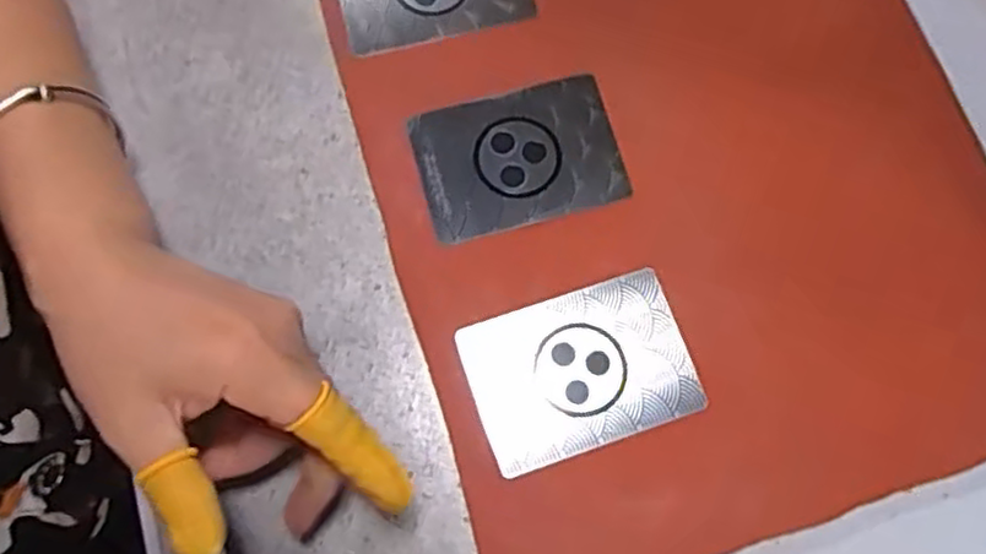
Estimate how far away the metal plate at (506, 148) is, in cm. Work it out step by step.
Edge pixels: (421, 184), (614, 135)
Actual size ~ 8.7 cm
Size in the image = sqrt((614 - 421)**2 + (184 - 135)**2) = 199 px
Focal length ~ 820 px
Distance = focal length * actual size / size in the image = 820 * 8.7 / 199 = 35.8 cm
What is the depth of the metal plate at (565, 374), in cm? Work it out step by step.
Edge pixels: (476, 409), (682, 335)
Actual size ~ 8.9 cm
Size in the image = sqrt((682 - 476)**2 + (409 - 335)**2) = 219 px
Distance = focal length * actual size / size in the image = 820 * 8.9 / 219 = 33.3 cm
